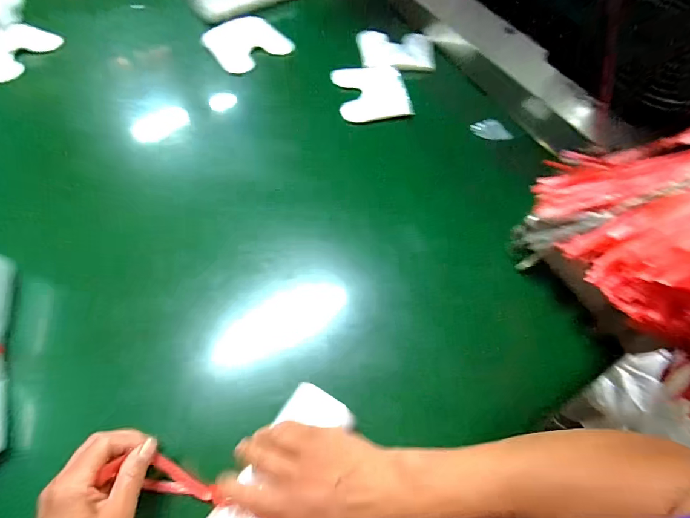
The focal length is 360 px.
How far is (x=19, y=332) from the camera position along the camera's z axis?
1.332ft

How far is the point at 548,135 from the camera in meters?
0.531

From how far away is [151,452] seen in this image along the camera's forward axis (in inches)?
11.91

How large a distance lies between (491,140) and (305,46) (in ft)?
1.482

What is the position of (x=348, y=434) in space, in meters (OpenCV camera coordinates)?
(0.003, 0.146, 0.301)

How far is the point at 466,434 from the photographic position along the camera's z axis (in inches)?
27.22

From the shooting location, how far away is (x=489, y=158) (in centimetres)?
59.8

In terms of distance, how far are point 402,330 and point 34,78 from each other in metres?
0.811

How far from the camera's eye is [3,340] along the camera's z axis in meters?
0.372

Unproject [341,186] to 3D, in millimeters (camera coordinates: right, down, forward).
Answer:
(-8, -157, 794)

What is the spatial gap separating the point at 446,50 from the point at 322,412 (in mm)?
612

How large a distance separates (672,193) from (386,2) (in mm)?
613

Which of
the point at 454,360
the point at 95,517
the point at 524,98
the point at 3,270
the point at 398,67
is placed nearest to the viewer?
the point at 95,517

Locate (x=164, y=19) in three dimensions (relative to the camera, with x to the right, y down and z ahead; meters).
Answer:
(-0.338, -0.451, 0.684)

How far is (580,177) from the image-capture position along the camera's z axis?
395 millimetres

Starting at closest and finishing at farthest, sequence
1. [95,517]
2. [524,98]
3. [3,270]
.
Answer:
[95,517]
[3,270]
[524,98]

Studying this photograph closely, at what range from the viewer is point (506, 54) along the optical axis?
1.856ft

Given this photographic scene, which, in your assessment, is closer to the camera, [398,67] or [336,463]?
[336,463]

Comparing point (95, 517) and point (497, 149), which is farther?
point (497, 149)

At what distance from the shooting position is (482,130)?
57.4 cm

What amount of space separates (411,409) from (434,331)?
0.553 ft

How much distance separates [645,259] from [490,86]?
0.388m
